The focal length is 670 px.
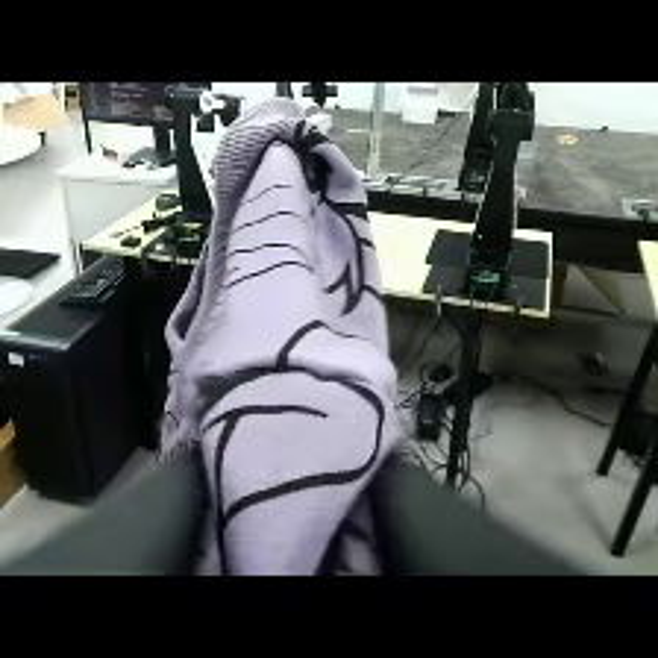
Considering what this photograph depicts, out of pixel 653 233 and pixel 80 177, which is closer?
pixel 653 233

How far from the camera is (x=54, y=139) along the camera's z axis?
4500 mm

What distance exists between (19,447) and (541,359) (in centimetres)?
241.4

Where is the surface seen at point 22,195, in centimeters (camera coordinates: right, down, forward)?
(-155.5, -100.8, 399.0)

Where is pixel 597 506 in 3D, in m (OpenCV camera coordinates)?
(1.095, 0.495, 2.366)

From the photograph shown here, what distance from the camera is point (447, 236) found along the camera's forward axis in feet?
7.00

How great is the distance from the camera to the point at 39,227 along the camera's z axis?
3.83m

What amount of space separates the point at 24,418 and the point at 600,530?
193.0 centimetres

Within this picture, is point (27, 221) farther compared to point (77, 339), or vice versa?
point (27, 221)

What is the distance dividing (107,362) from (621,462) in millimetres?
1947

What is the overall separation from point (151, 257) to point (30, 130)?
2.44 meters

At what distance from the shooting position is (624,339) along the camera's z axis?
3491 mm

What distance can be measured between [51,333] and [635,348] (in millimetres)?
2841

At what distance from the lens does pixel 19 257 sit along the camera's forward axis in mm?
3590

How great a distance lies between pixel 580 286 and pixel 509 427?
106.9cm

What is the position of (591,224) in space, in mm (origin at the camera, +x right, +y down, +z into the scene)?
(1023, -470, 2252)

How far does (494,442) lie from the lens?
269.3cm

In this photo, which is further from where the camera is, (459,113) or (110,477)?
(459,113)

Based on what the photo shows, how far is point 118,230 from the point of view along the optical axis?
8.020ft

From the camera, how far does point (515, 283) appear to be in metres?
1.85

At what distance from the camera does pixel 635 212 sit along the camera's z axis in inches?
87.42
